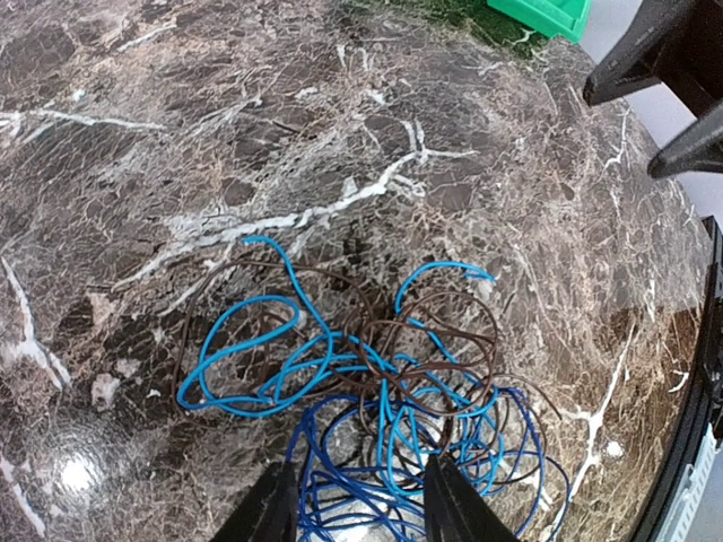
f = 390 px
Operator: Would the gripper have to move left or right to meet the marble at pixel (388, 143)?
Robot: right
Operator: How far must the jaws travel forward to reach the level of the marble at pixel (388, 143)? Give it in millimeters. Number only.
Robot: 171
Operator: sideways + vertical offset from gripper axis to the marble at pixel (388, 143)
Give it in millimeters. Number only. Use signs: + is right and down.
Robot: [18, -67]
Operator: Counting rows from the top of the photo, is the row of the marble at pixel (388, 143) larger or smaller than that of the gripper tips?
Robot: smaller
